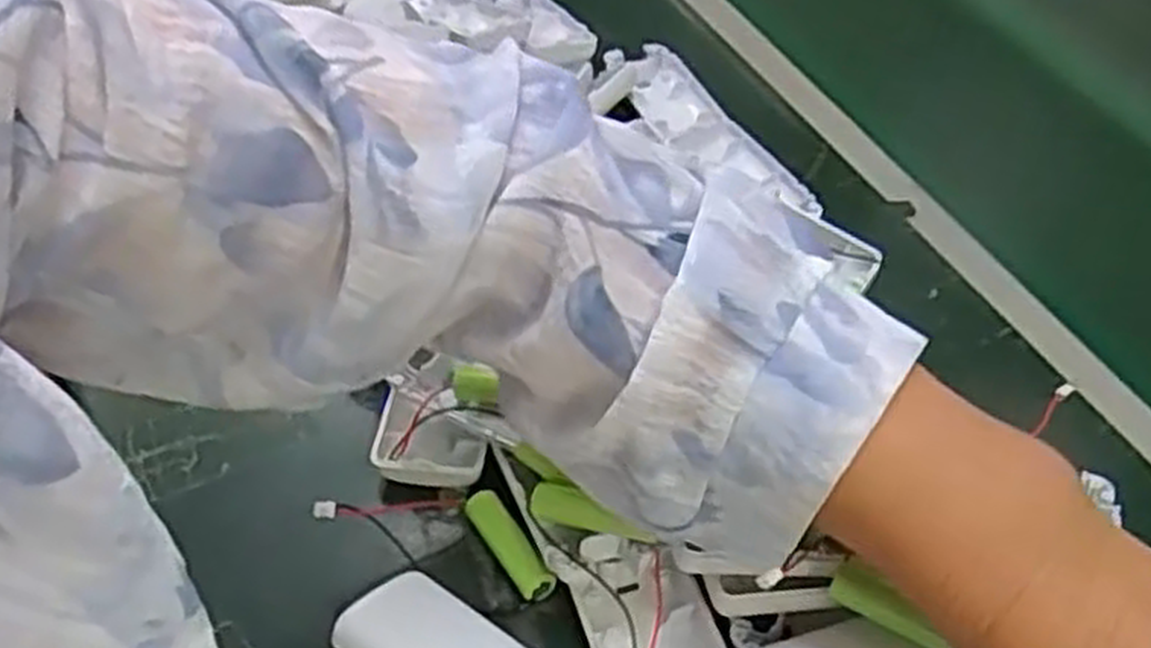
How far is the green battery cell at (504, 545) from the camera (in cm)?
41.7
